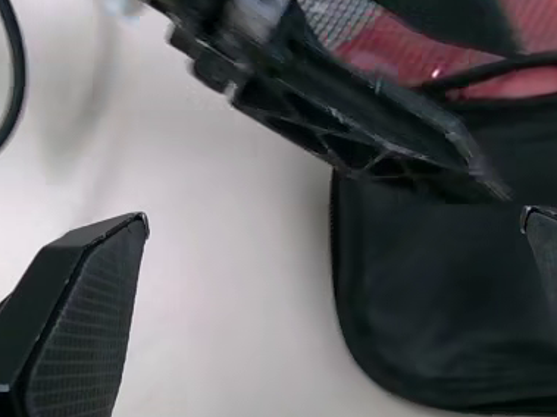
the spot at (469, 41) distance from viewpoint (cm) = 19.1
depth reading for the spot at (462, 403) (cm) = 20.3
the spot at (363, 154) depth from viewpoint (cm) = 14.1
